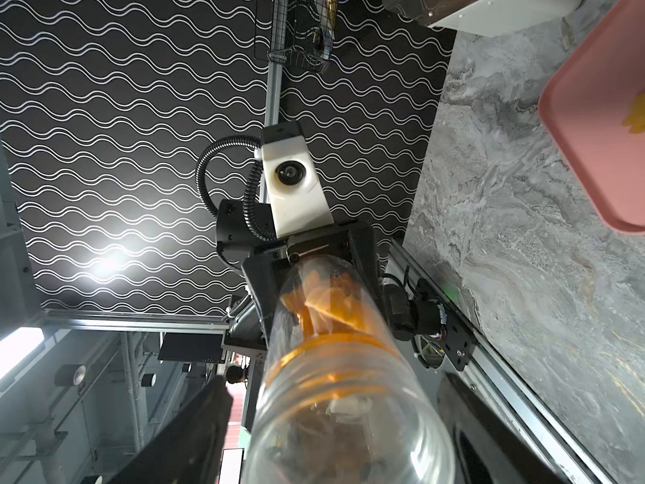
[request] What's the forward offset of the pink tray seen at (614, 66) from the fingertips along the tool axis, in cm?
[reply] 27.8cm in the pointing direction.
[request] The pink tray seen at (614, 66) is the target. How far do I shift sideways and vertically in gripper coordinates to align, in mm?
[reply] It's 300mm to the right and 111mm up in the gripper's frame.
